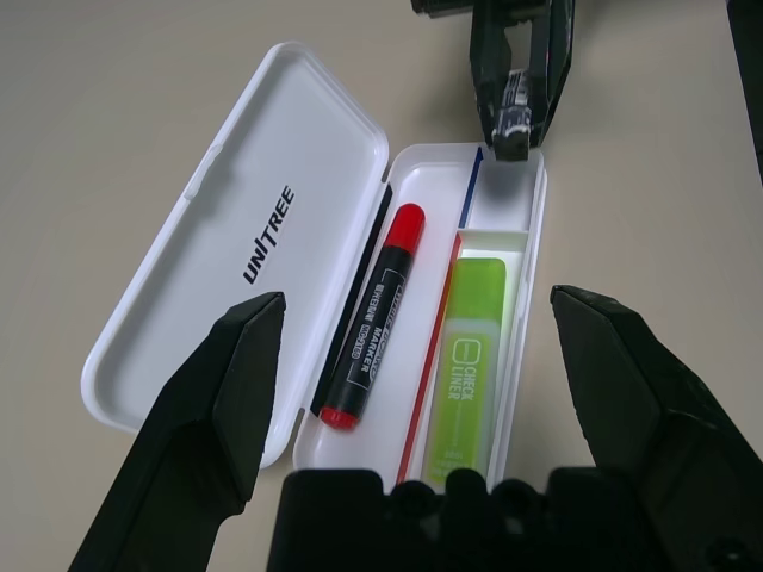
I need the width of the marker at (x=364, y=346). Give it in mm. Approximately 18 mm.
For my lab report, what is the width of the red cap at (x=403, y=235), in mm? Approximately 17 mm.
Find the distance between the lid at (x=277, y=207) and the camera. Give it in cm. Approximately 22.5 cm.
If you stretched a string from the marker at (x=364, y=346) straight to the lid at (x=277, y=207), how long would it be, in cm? Approximately 7.8 cm.
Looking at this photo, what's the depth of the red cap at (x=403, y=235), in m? Approximately 0.248 m.
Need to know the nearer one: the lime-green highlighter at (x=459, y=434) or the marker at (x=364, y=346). The lime-green highlighter.
